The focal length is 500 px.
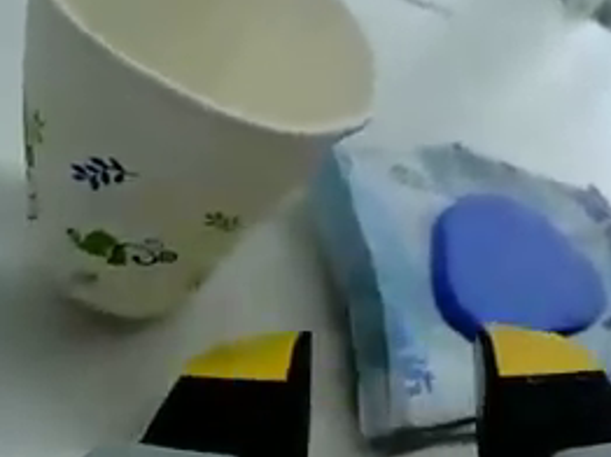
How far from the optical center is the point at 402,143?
0.773 feet

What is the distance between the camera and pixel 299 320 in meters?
0.147

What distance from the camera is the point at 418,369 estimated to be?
13.5cm

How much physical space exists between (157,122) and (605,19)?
9.098 ft

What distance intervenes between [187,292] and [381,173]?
103 millimetres

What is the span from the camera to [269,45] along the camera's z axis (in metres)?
0.111

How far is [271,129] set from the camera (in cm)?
6.4

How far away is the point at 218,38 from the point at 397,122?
0.493 ft

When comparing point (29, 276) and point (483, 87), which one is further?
point (483, 87)

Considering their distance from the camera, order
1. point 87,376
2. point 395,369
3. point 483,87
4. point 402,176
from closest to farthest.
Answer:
point 87,376, point 395,369, point 402,176, point 483,87

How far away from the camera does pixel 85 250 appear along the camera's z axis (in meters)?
0.093

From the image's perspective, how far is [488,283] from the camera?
0.583ft

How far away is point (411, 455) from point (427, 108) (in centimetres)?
20.2

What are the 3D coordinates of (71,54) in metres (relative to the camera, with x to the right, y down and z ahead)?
(-0.033, -0.022, 0.059)

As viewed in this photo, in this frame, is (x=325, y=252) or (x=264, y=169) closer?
(x=264, y=169)

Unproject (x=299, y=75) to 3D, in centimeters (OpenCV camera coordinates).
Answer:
(-0.2, -3.4, 10.6)

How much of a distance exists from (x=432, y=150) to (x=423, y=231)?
4.9 centimetres

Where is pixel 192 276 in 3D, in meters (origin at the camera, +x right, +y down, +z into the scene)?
(-0.024, 0.011, 0.103)

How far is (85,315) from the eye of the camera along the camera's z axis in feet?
0.381

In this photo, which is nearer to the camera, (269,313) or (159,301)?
(159,301)

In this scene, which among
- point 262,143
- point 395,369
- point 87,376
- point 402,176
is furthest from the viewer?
point 402,176

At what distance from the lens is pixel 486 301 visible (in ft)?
0.556

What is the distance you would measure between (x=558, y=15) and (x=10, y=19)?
97.8 cm
